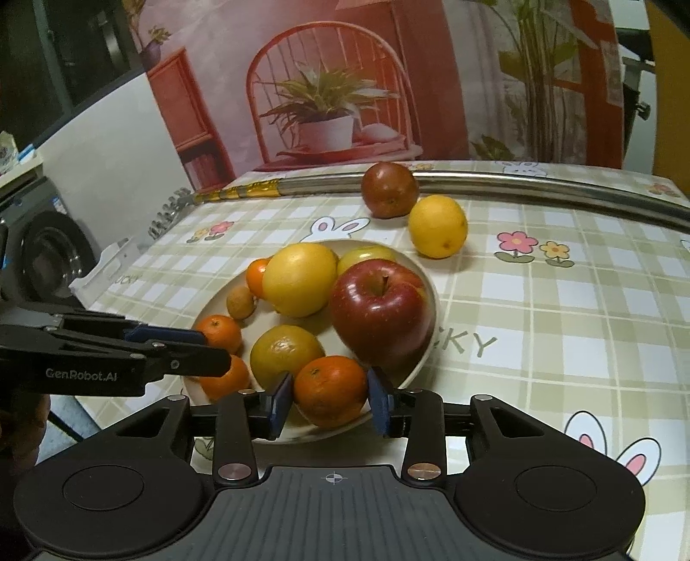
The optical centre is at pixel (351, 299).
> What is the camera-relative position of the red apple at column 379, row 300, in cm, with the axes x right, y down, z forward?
(2.6, -0.1, 17.3)
